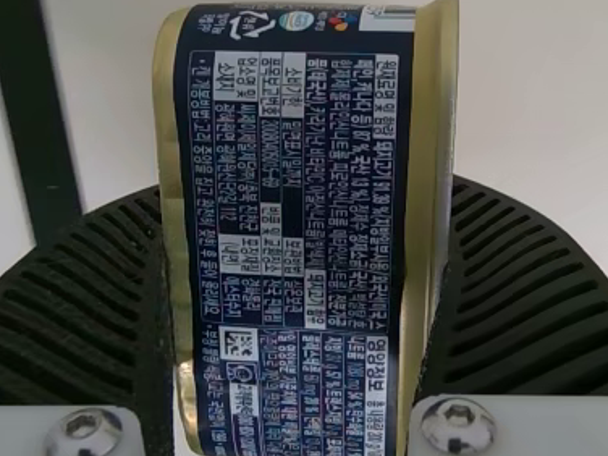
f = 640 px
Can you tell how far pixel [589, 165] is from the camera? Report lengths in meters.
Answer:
0.232 m.
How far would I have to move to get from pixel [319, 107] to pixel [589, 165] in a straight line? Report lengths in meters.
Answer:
0.173 m.
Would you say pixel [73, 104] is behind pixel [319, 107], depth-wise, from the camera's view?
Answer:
Yes.
